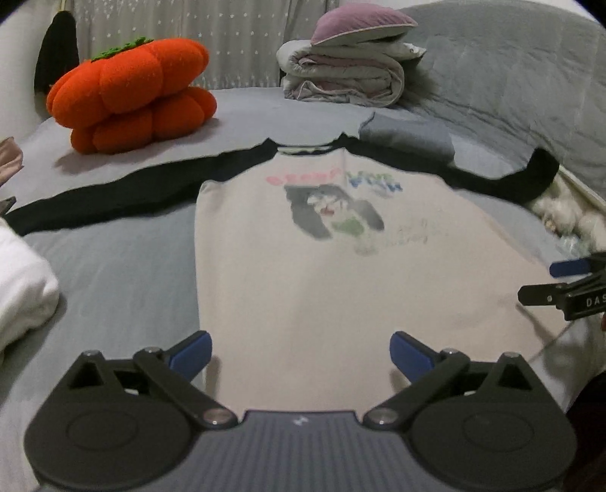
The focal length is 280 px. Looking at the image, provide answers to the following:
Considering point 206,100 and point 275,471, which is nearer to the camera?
point 275,471

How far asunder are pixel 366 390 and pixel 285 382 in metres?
0.045

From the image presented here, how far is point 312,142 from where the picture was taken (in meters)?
0.481

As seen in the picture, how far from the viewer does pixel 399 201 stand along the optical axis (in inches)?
12.48

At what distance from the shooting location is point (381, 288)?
205 mm

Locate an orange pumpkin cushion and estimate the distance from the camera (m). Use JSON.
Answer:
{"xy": [129, 95], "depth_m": 0.338}

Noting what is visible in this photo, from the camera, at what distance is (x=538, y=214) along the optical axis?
0.367m

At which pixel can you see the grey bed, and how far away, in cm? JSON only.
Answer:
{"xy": [114, 257], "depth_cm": 21.2}

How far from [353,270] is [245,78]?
7.463ft

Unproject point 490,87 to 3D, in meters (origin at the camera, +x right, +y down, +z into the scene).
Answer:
(0.603, -0.574, 0.612)

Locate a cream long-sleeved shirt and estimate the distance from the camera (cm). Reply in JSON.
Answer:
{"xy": [303, 265], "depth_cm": 21.7}

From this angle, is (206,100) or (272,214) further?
(206,100)

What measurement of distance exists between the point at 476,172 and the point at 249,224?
0.493 meters

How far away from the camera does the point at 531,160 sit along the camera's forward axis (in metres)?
0.385

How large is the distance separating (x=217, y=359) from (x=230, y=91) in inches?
51.98

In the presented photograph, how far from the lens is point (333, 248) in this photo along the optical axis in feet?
0.774

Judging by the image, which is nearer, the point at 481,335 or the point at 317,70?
the point at 481,335

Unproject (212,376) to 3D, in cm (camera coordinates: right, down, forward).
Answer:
(-4.8, 6.0, 14.3)

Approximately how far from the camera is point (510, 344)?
6.54 inches

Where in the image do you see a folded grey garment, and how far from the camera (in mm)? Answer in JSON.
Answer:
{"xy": [409, 138], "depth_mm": 476}

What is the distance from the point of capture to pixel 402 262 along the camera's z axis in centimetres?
23.0
